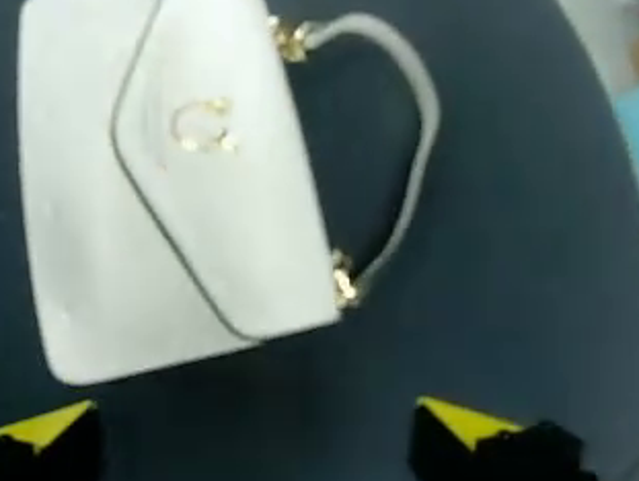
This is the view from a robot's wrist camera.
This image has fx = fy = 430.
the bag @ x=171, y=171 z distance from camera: 17.6 centimeters.
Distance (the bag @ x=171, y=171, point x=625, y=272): 37.4 centimeters.
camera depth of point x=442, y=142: 28.4 centimeters.
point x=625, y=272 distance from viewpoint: 32.1 centimeters.
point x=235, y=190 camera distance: 18.5 centimeters.
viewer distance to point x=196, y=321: 17.4 centimeters.
